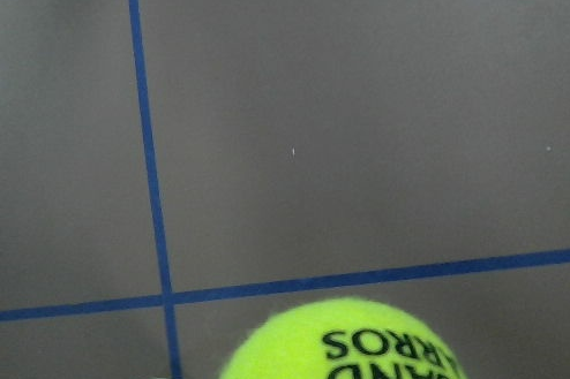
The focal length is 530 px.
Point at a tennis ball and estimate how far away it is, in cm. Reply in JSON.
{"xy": [345, 357], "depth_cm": 11.9}
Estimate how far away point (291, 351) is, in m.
0.122
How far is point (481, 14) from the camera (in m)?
0.417
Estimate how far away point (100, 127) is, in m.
0.501
